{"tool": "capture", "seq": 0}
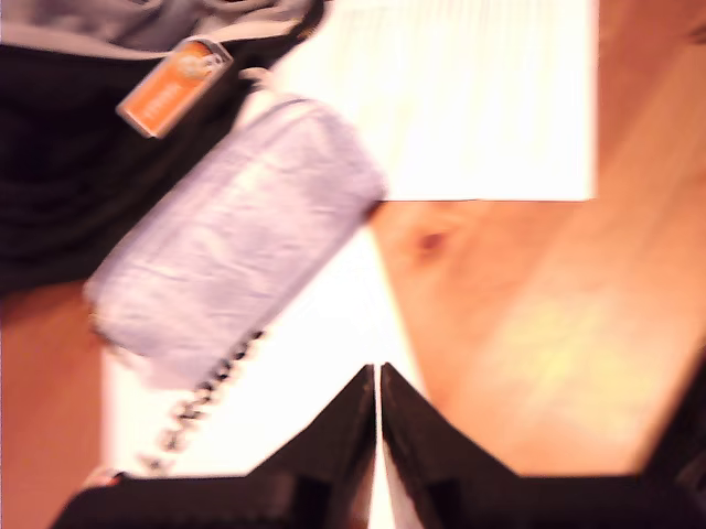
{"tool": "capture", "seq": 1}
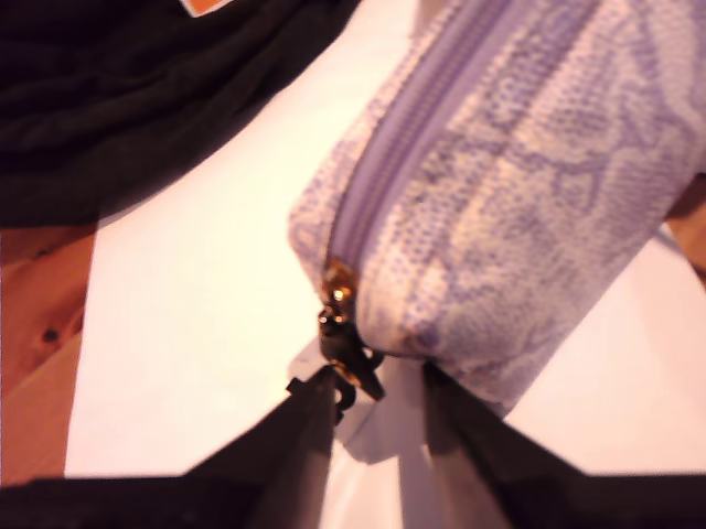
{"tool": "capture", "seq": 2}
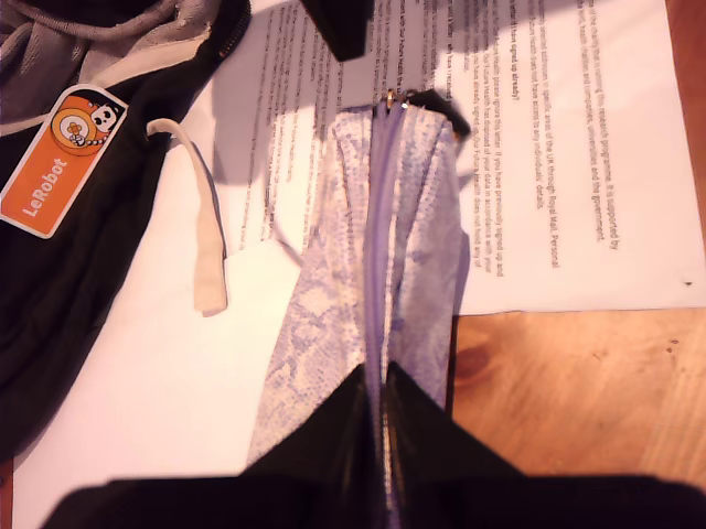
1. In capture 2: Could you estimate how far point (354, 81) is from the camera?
Approx. 0.265 m
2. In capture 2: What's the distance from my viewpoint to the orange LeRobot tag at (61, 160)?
Approx. 0.313 m
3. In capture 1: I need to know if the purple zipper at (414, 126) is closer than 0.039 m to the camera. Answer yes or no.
No
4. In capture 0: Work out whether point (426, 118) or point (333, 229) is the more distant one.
Point (426, 118)
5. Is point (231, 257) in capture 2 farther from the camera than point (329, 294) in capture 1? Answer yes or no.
Yes
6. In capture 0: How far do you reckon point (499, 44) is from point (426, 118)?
Approx. 0.079 m
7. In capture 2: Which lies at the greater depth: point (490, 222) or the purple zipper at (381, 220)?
Point (490, 222)
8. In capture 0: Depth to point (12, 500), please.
Approx. 0.336 m
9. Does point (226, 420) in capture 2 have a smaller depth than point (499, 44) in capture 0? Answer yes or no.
Yes
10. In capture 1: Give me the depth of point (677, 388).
Approx. 0.146 m
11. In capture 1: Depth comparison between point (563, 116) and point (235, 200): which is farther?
Point (235, 200)
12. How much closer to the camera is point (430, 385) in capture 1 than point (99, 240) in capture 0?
0.267 m
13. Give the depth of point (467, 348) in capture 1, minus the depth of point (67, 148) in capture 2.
-0.217 m
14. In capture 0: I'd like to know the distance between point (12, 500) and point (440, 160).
Approx. 0.372 m
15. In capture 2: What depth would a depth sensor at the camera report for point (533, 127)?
Approx. 0.219 m
